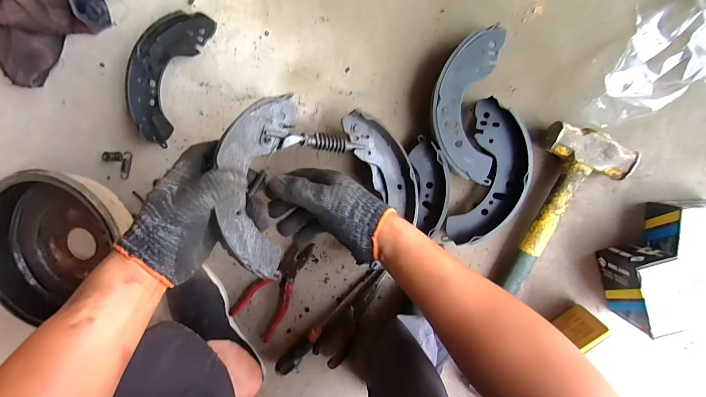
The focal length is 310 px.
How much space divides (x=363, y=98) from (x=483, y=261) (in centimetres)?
31.2

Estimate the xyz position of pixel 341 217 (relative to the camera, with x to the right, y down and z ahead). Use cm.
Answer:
(-1.1, 1.9, 31.5)

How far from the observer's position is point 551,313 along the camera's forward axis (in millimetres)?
470

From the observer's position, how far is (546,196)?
43.6cm

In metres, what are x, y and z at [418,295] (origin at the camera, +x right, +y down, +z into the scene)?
(0.066, 0.097, 0.307)

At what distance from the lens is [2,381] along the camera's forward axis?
0.208 meters

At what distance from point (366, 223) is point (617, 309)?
418mm

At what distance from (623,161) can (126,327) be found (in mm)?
575

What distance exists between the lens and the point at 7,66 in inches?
19.21

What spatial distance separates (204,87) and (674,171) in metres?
0.690

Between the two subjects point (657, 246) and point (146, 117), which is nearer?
point (657, 246)

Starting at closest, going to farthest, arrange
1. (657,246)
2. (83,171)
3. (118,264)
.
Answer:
(118,264) → (657,246) → (83,171)

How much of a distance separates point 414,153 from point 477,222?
0.136 meters

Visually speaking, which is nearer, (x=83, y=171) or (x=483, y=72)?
(x=483, y=72)

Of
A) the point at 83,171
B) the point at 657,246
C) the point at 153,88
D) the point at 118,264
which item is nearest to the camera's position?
the point at 118,264

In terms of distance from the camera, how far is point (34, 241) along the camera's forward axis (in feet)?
1.804

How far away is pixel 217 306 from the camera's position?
1.652 feet

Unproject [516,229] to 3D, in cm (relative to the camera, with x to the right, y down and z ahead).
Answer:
(24.4, 4.7, 45.8)

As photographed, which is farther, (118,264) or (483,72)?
(483,72)

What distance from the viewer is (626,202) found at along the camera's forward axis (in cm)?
43.5

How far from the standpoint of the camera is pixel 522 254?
0.447 m

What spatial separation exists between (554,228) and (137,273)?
497 millimetres

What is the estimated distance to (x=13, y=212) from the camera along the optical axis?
0.532 meters
